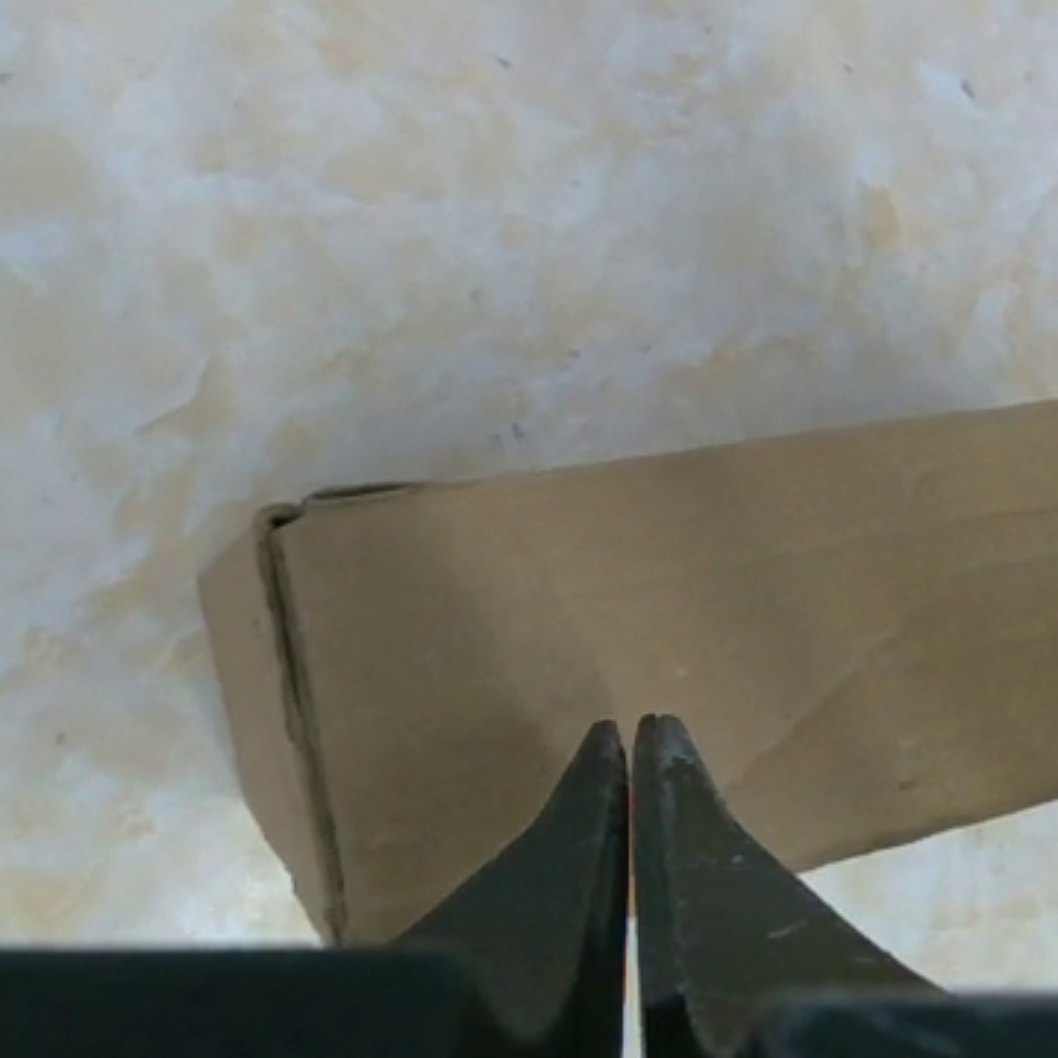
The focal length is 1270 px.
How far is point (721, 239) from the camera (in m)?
0.38
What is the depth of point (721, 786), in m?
0.17
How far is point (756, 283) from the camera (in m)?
0.38
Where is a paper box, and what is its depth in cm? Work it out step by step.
Location: (900, 598)
Opposite edges: (899, 421), (965, 824)
Size in pixels = √((965 − 899)² + (824 − 421)²) = 408 px
True size ≈ 5.9 cm
Depth = focal length × true size / size in pixels = 1270 × 5.9 / 408 = 18.4 cm
